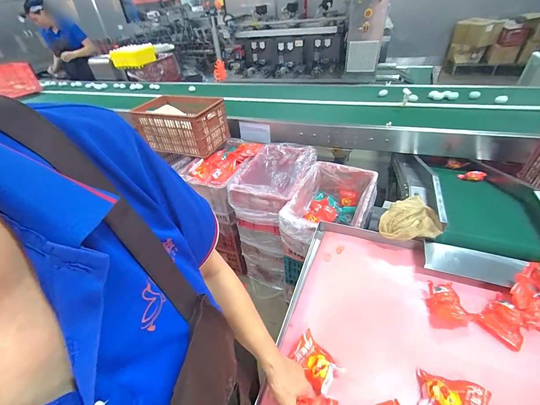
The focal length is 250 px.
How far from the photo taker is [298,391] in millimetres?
473

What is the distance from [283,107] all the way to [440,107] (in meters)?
0.984

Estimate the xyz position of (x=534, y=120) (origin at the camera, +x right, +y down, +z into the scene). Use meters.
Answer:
(1.258, -0.390, 1.194)

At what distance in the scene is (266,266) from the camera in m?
1.527

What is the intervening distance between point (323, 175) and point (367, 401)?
3.194 ft

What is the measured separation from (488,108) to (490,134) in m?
0.271

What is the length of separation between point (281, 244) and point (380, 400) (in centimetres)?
82.2

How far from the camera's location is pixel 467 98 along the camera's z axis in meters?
1.457

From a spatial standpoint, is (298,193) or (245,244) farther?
(245,244)

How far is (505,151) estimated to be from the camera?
119.8 cm

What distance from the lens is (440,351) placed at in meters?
0.582

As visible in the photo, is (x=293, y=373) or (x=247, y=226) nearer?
(x=293, y=373)

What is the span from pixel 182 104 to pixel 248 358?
4.927ft

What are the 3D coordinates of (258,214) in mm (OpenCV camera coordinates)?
(-53, 57, 1188)

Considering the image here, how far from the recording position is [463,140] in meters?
1.197

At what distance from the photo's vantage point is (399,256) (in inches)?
31.52

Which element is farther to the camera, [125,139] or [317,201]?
[317,201]

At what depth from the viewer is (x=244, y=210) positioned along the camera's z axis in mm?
1197

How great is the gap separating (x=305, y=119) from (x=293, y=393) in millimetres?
1658

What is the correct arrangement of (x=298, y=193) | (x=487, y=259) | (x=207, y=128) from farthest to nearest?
(x=207, y=128) > (x=298, y=193) > (x=487, y=259)

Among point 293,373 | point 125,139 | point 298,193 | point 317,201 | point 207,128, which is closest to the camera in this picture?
point 125,139

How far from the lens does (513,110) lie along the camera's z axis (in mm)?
1255

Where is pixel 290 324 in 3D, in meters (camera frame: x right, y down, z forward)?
(0.053, 0.322, 0.663)
